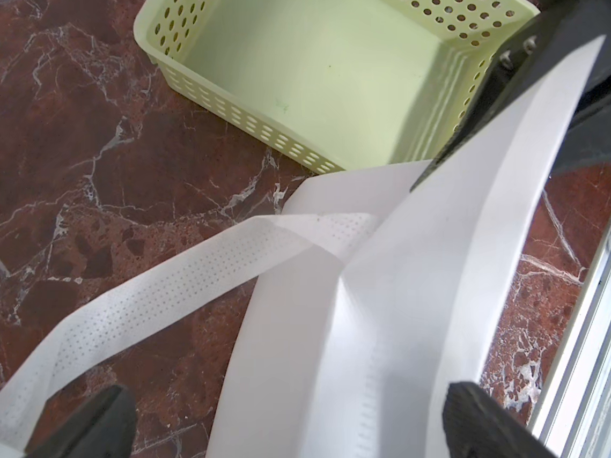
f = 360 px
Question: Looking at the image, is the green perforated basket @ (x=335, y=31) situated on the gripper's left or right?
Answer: Right

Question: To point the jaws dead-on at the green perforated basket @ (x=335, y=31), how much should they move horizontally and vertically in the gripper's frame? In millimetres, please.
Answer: Right 49 mm / up 64 mm

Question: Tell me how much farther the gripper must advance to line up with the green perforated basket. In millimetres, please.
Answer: 346 mm

